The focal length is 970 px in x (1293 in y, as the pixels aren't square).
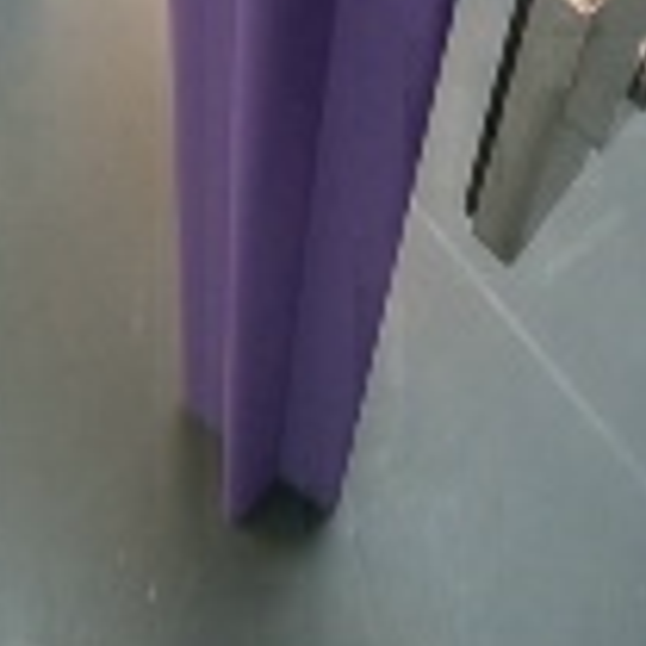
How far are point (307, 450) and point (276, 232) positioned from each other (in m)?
0.068

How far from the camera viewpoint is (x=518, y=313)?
0.267 meters

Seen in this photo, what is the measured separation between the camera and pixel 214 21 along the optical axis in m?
0.142

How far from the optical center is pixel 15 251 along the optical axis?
10.15 inches

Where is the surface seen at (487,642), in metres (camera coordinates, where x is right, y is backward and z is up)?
(0.037, -0.236, -0.054)

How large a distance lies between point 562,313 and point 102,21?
14.9cm

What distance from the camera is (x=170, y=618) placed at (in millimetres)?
230

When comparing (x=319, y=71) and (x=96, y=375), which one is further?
(x=96, y=375)

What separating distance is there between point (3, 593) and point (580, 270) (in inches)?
6.40

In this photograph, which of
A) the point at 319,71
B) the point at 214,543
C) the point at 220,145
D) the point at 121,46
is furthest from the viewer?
the point at 121,46

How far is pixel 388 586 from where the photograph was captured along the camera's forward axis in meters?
0.238

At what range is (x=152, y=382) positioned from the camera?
9.80 inches

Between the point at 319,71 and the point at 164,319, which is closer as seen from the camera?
the point at 319,71

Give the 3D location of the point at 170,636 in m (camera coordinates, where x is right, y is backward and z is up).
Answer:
(-0.035, -0.228, -0.053)

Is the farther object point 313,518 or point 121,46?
point 121,46

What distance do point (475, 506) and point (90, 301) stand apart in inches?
4.15

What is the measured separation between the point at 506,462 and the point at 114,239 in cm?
11.1

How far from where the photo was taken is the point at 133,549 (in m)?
0.234

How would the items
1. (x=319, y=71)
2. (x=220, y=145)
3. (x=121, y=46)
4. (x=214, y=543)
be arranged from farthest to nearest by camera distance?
(x=121, y=46), (x=214, y=543), (x=220, y=145), (x=319, y=71)

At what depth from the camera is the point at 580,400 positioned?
0.852 ft

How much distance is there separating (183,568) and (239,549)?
14 millimetres

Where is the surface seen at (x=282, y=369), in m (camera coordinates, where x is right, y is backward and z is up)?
(-0.008, -0.199, -0.007)

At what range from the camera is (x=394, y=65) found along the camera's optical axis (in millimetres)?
132
